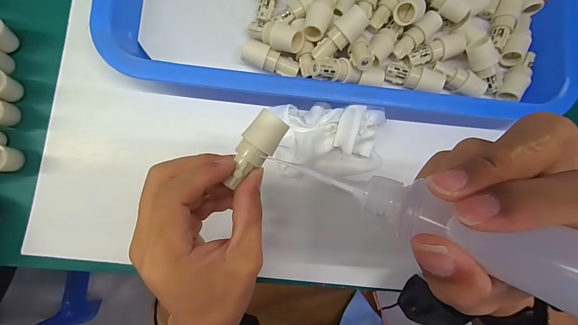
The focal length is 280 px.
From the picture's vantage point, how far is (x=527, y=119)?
111mm

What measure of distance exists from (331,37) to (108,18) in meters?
0.186

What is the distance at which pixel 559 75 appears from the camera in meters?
0.262

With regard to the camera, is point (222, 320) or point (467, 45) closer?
point (222, 320)

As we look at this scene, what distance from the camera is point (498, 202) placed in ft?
0.319

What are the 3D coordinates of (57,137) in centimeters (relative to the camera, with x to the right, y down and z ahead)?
(-21.1, -2.3, 25.4)

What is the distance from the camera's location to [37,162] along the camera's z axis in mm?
252

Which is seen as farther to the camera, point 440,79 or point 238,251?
point 440,79

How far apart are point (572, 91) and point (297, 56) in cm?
25.6

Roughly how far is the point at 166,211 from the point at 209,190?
0.045 m

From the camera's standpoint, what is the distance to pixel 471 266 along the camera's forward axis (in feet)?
0.341

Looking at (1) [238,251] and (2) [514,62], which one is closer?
(1) [238,251]

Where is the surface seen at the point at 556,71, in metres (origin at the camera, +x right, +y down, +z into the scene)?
(0.255, -0.086, 0.264)

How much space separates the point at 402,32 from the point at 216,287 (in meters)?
0.274

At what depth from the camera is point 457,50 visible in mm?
271

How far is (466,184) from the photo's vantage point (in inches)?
4.25

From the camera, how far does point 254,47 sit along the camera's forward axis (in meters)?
0.251

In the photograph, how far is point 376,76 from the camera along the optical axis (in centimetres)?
26.1

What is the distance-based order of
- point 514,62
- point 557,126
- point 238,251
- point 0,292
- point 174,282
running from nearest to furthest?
point 557,126, point 174,282, point 238,251, point 514,62, point 0,292

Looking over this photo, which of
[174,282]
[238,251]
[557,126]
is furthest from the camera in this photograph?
[238,251]

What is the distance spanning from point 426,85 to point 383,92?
0.159 ft

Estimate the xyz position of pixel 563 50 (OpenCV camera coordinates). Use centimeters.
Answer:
(26.2, -10.7, 26.5)

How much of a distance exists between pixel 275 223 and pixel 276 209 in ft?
0.044
